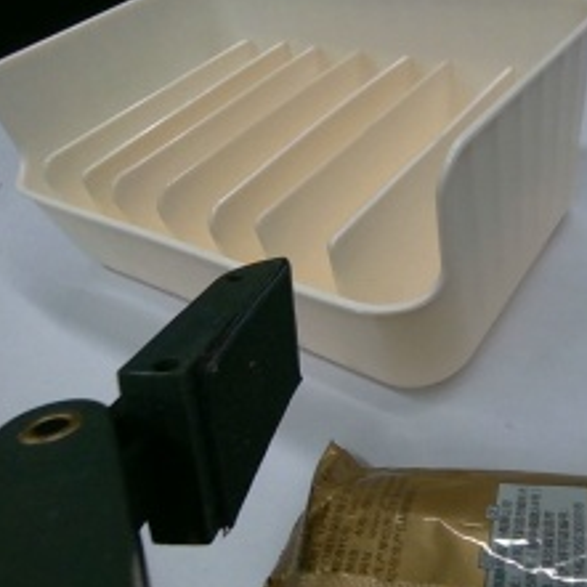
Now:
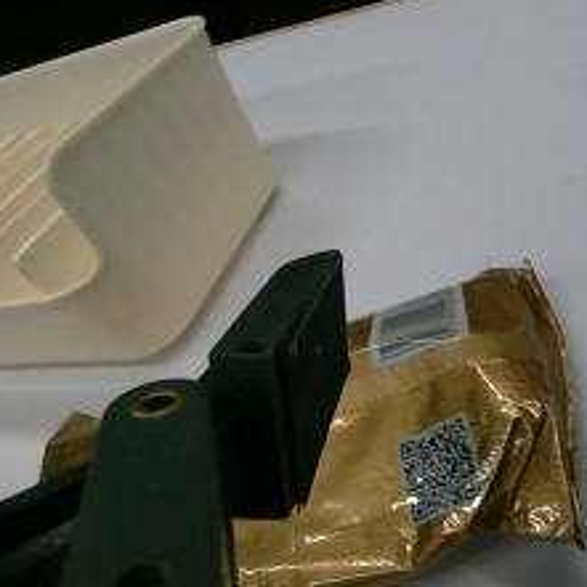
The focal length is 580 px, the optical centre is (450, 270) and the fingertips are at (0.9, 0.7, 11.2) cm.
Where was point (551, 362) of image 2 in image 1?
out of view
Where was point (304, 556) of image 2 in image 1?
out of view
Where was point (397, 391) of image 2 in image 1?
out of view
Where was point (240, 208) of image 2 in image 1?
[540, 232]
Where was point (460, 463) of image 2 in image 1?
out of view
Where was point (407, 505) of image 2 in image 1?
out of view
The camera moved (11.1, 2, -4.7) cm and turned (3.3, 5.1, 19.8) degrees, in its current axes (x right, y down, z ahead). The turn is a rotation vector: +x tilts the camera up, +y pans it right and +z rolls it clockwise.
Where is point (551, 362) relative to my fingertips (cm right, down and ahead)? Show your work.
Same point in image 1: out of view, so can't triangulate
Estimated depth ≈ 16.0 cm
Right of the camera = (x - centre x) · depth / focal length = (551 - 450) · 16.0 / 580 = 2.8 cm
Down from the camera = (y - centre y) · depth / focal length = (362 - 270) · 16.0 / 580 = 2.5 cm
Offset = (right, down, depth) - fingertips = (2.8, 2.5, 16.0) - (0.9, 0.7, 11.2) = (1.9, 1.8, 4.8) cm
Between the fingers? no
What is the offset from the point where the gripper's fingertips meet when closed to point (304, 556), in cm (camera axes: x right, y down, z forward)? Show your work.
Same point in image 1: out of view, so can't triangulate
Estimated depth ≈ 14.3 cm
Right of the camera = (x - centre x) · depth / focal length = (304 - 450) · 14.3 / 580 = -3.6 cm
Down from the camera = (y - centre y) · depth / focal length = (556 - 270) · 14.3 / 580 = 7.1 cm
Offset = (right, down, depth) - fingertips = (-3.6, 7.1, 14.3) - (0.9, 0.7, 11.2) = (-4.5, 6.4, 3.1) cm
Between the fingers? no
